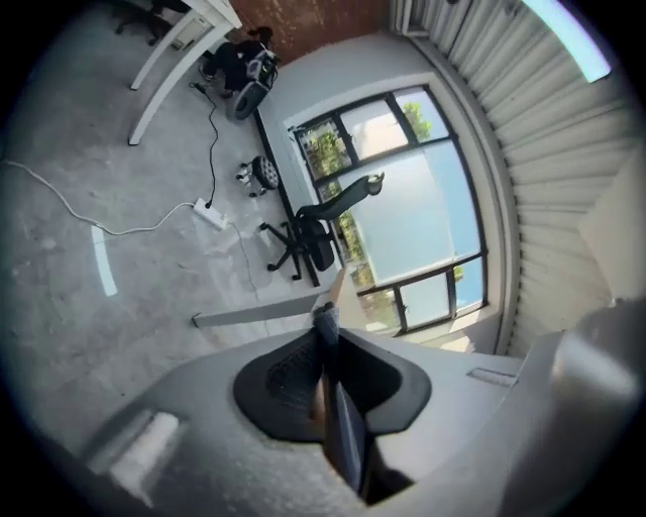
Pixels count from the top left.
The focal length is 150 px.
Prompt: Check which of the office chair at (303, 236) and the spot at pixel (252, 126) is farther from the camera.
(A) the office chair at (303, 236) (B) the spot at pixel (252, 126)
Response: B

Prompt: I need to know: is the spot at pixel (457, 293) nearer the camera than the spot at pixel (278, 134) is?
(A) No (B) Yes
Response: A

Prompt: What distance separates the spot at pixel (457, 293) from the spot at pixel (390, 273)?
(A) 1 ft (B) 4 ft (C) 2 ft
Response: B

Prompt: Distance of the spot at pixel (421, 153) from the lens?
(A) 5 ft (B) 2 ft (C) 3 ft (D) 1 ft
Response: A

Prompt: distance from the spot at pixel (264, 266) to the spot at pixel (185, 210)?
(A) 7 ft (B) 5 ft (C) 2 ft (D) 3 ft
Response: C

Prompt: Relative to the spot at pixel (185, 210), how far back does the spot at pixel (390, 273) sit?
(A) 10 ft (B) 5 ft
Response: B

